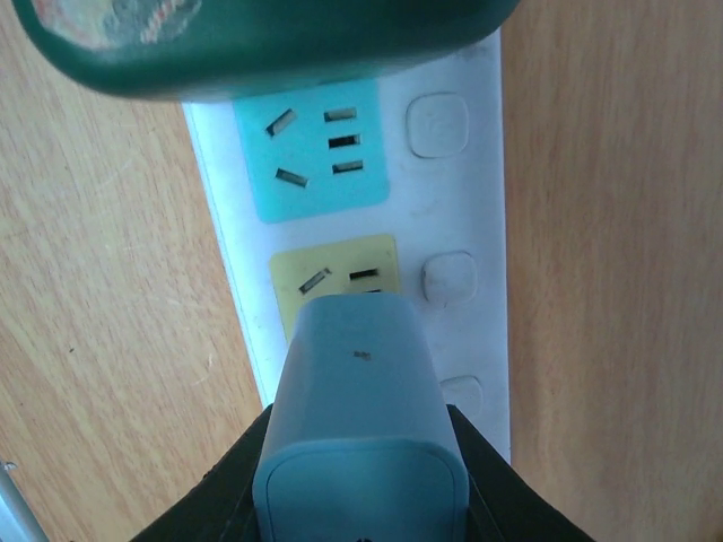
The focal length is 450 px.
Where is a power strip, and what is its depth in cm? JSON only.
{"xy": [314, 219], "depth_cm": 11.4}
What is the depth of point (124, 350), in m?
0.150
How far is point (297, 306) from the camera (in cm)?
12.1
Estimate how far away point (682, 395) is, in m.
0.198
